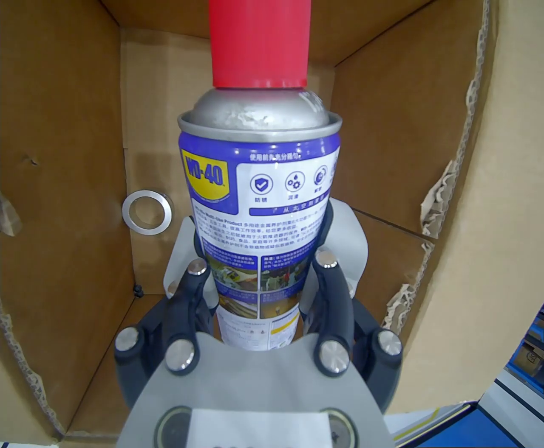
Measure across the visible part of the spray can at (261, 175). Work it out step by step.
Real size ≈ 5.6 cm
Endpoints: (185, 175), (333, 175)
Apparent size = 333 − 185 = 148 px
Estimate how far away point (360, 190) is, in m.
0.177
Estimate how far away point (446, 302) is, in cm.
12.0
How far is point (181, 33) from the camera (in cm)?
18.1
